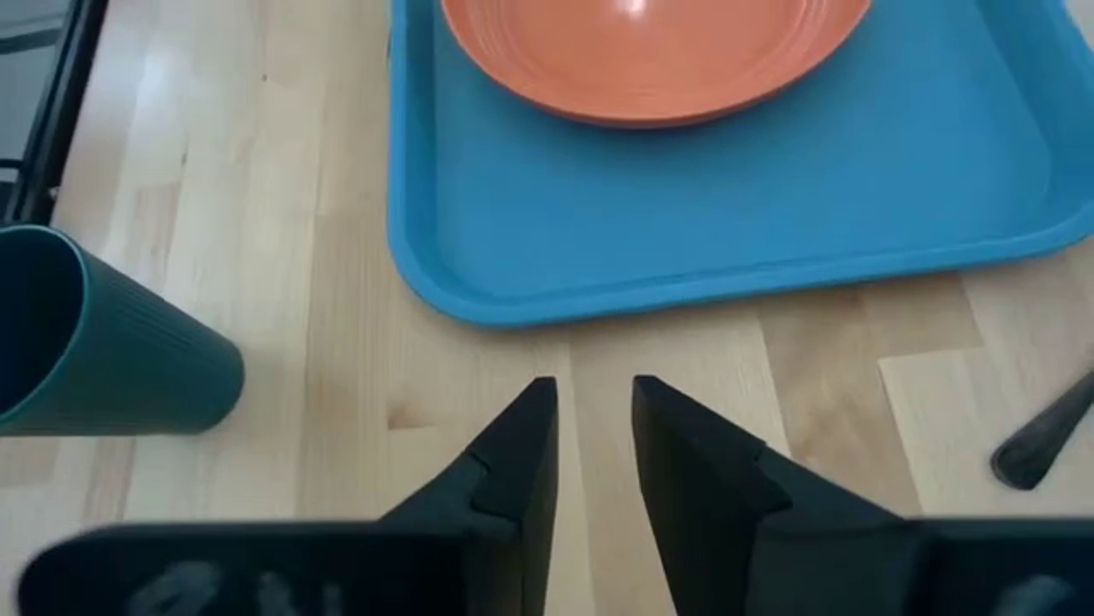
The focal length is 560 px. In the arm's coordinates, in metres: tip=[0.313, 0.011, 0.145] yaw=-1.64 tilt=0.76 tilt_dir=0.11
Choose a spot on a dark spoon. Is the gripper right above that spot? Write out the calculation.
Dark spoon: pixel (1023, 459)
Spot straight below the gripper: (624, 478)
Offset right in the picture ≈ 0.166 m
Offset up in the picture ≈ 0.006 m
Picture right, in the arm's axes = (cos(yaw), sin(yaw)) = (cos(-1.64), sin(-1.64)) = (-0.069, -0.998)
Picture up, in the arm's axes = (-sin(yaw), cos(yaw)) = (0.998, -0.069)
Move = offset right × picture right + offset up × picture up = 0.166 × (-0.069, -0.998) + 0.006 × (0.998, -0.069) = (-0.005, -0.166) m
New position = tip + move = (0.313, 0.011) + (-0.005, -0.166) = (0.308, -0.155) m
Length of the move = √((-0.005)² + (-0.166)²) = 0.166 m
Lined up (within 0.02 m)? 0.166 ≥ 0.02, so no
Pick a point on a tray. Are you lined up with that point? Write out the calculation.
Tray: pixel (910, 168)
Spot straight below the gripper: (624, 478)
Offset right in the picture ≈ 0.151 m
Offset up in the picture ≈ 0.148 m
Picture right, in the arm's axes = (cos(yaw), sin(yaw)) = (cos(-1.64), sin(-1.64)) = (-0.069, -0.998)
Picture up, in the arm's axes = (-sin(yaw), cos(yaw)) = (0.998, -0.069)
Move = offset right × picture right + offset up × picture up = 0.151 × (-0.069, -0.998) + 0.148 × (0.998, -0.069) = (0.137, -0.161) m
New position = tip + move = (0.313, 0.011) + (0.137, -0.161) = (0.450, -0.150) m
Length of the move = √(0.137² + (-0.161)²) = 0.211 m
Lined up (within 0.02 m)? 0.211 ≥ 0.02, so no
